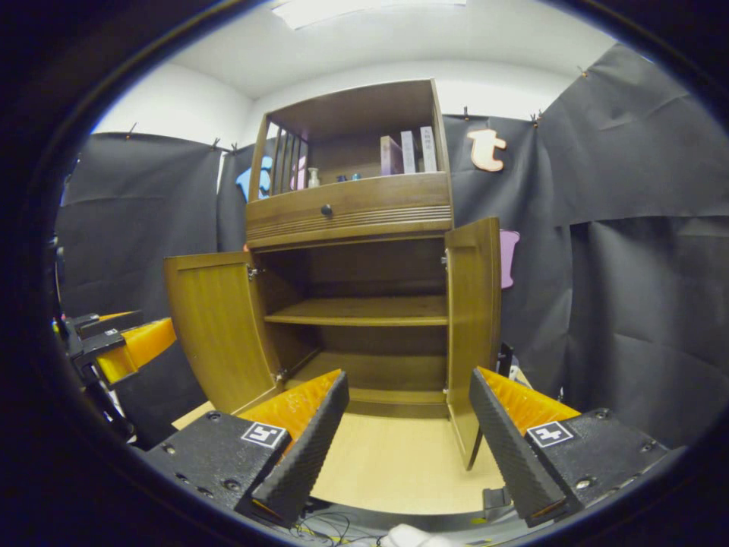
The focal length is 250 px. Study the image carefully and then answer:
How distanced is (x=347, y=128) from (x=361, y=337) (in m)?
1.030

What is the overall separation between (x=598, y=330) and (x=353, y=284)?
1.044 m

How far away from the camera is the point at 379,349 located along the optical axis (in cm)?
98.9

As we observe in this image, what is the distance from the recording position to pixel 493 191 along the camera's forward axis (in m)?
0.964

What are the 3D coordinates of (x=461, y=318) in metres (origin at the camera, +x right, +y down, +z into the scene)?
(0.167, 0.090, 0.388)

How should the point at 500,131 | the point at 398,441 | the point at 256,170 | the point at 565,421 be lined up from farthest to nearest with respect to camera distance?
the point at 500,131 > the point at 256,170 > the point at 398,441 > the point at 565,421

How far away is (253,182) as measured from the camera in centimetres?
67.1

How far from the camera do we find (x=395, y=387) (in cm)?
68.5

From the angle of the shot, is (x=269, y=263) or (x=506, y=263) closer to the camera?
(x=269, y=263)

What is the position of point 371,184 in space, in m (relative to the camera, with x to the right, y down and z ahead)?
(0.010, -0.240, 0.537)

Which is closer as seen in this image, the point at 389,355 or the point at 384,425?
the point at 384,425

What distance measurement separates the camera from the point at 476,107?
941 mm

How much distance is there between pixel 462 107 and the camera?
96.6 cm

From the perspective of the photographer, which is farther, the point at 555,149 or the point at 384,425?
the point at 555,149

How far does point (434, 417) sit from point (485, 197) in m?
1.052

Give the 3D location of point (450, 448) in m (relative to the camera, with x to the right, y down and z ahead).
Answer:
(0.192, 0.508, 0.429)

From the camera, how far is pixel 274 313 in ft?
2.468

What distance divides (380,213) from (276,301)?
494 millimetres

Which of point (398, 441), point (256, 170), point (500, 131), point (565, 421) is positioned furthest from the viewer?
point (500, 131)

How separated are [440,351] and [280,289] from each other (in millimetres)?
683

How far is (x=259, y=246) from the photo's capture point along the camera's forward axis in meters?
0.643

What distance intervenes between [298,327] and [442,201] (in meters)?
0.733

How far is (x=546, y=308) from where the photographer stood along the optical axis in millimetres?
911
